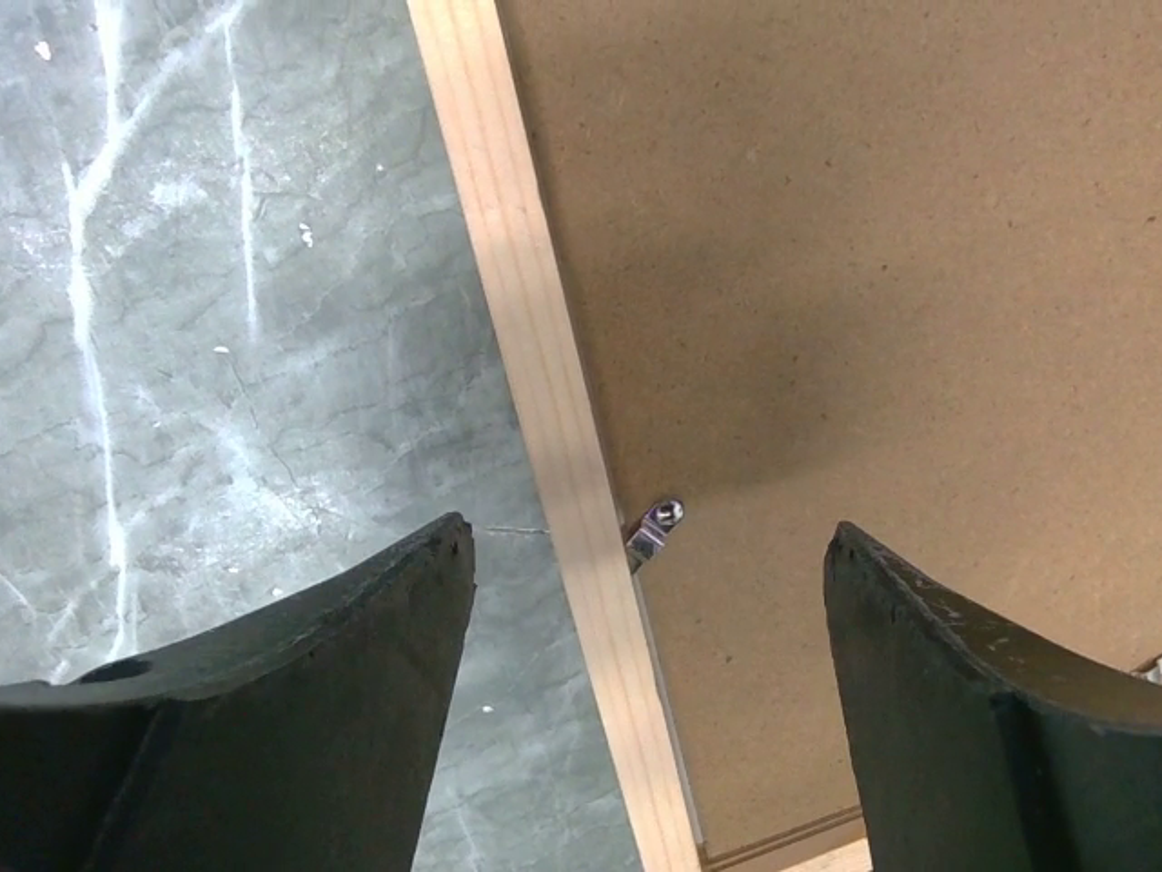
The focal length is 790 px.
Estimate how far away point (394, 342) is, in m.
0.168
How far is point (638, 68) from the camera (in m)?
0.154
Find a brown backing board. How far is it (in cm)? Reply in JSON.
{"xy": [1006, 255], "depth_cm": 18.6}
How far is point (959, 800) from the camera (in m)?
0.077
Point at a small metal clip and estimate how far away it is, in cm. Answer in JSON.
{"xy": [663, 516], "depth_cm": 18.4}
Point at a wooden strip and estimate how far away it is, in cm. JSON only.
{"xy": [460, 37], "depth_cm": 13.6}
